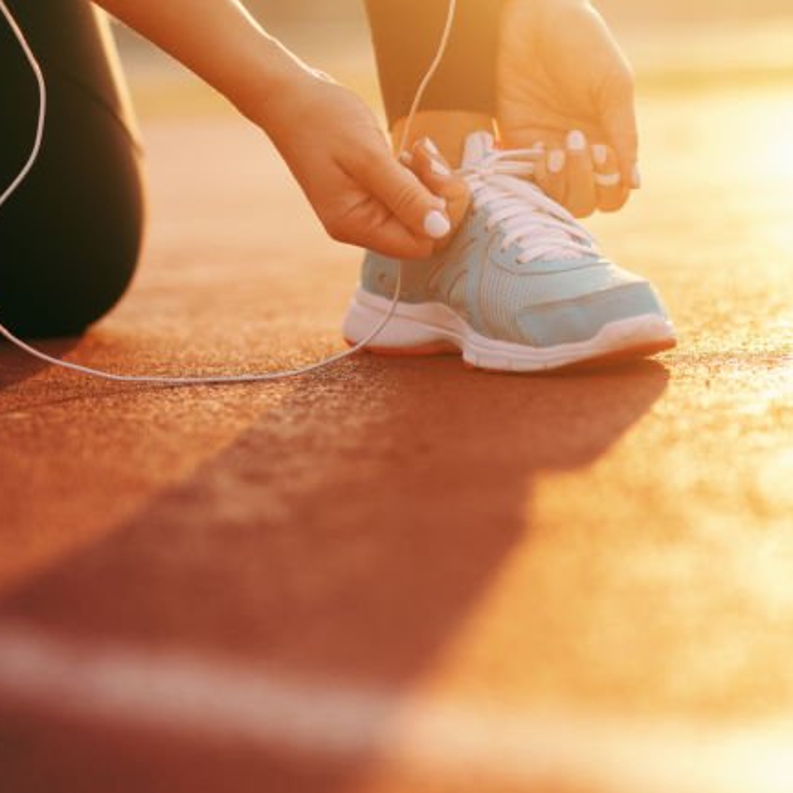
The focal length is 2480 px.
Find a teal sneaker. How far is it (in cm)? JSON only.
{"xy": [509, 283], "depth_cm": 171.1}
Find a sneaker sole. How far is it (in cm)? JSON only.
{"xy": [494, 351], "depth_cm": 171.4}
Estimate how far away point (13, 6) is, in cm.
191.3
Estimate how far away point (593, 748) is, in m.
1.15
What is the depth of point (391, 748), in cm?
115.1
